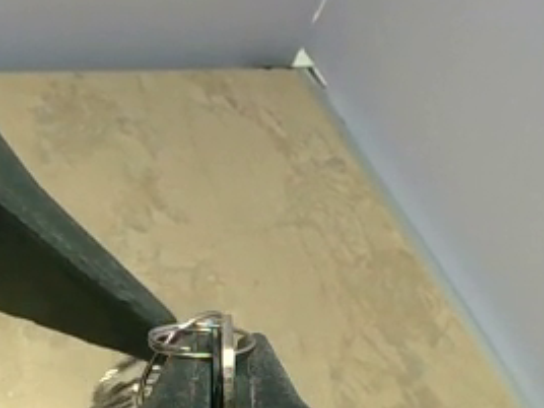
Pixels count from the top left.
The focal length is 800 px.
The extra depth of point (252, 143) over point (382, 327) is 114 millimetres.
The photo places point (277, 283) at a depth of 703 millimetres.
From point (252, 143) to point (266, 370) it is 711 millimetres.
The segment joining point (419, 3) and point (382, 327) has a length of 336 millimetres.
